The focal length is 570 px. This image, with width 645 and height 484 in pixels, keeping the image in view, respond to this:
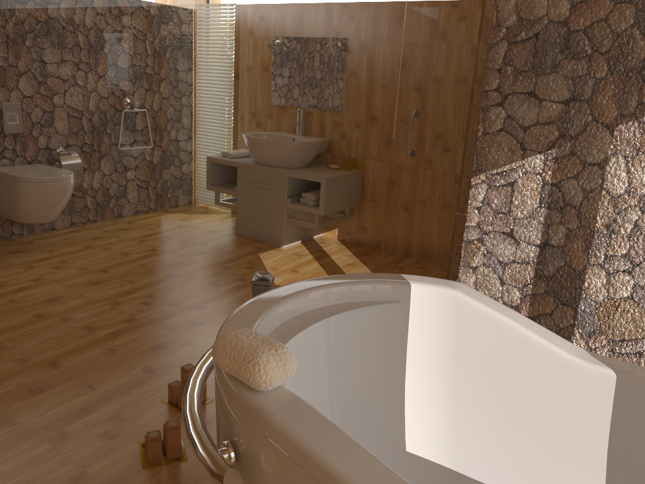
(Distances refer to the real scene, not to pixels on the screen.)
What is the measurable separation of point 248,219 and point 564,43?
2691mm

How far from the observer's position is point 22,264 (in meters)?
3.53

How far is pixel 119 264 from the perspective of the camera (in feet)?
12.0

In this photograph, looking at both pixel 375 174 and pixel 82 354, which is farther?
pixel 375 174

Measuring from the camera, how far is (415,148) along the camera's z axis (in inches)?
129

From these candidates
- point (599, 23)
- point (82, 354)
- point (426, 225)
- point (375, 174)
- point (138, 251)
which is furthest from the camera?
point (375, 174)

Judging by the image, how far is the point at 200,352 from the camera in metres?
2.58

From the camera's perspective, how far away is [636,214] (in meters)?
2.19

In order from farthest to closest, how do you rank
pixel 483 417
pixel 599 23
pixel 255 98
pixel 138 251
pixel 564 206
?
1. pixel 255 98
2. pixel 138 251
3. pixel 564 206
4. pixel 599 23
5. pixel 483 417

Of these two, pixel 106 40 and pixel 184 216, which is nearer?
pixel 106 40

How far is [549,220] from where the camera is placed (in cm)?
238

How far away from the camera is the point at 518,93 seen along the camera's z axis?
2.35 meters

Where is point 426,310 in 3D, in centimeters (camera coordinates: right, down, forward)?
(29, 19, 160)

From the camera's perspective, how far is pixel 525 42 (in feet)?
7.54

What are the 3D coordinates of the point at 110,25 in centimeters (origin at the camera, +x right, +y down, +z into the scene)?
(-159, -162, 428)

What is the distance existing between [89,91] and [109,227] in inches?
40.5

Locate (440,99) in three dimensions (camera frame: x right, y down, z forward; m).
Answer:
(0.67, -0.81, 3.24)

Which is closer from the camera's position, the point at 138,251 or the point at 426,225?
the point at 426,225

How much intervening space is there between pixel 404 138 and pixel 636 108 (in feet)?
4.36

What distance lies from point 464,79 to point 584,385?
2.24m

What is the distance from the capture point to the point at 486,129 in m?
2.46

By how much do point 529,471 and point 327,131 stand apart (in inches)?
129

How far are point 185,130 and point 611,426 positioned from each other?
4.41m
